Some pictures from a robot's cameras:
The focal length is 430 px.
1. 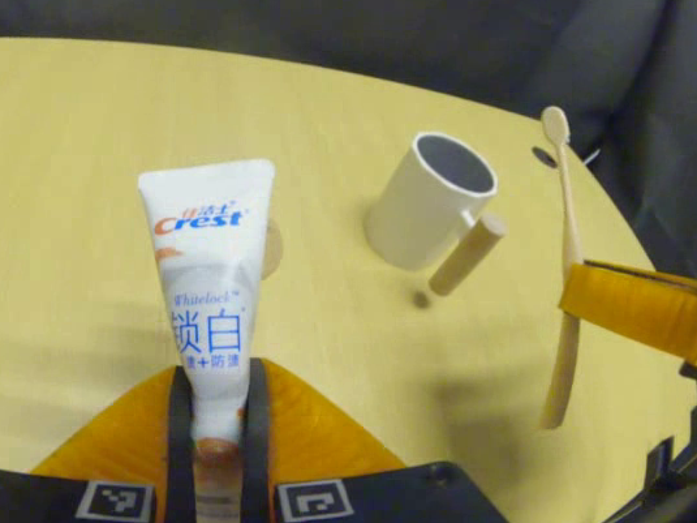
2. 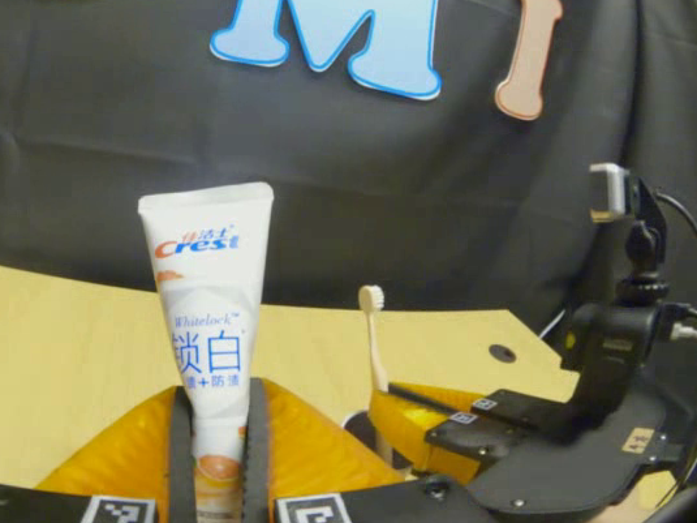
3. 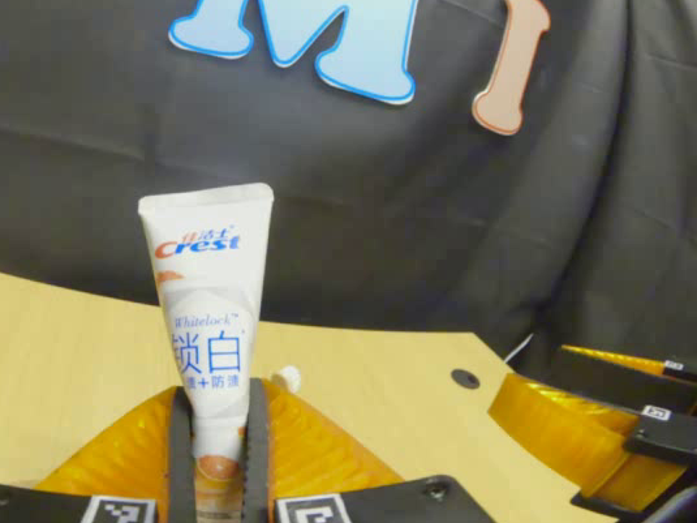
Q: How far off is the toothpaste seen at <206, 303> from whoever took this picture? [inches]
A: Around 4.0 in.
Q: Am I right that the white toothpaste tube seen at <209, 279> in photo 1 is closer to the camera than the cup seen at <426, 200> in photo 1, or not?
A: yes
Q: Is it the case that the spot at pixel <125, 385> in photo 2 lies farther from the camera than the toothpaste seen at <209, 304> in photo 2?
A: yes
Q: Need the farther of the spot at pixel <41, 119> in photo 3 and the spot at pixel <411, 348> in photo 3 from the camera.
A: It's the spot at pixel <411, 348> in photo 3.
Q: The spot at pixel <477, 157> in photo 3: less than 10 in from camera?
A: no
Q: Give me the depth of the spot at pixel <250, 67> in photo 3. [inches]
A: Looks like 23.0 in.
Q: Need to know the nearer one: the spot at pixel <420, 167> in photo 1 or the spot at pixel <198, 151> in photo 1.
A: The closer one is the spot at pixel <420, 167> in photo 1.
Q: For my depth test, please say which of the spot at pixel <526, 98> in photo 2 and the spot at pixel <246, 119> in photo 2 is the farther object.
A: Farther: the spot at pixel <526, 98> in photo 2
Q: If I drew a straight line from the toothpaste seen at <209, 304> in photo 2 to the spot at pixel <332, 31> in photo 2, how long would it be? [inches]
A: My estimate is 27.5 in.
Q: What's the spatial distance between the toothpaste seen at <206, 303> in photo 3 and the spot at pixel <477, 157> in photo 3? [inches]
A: Around 31.8 in, point to point.
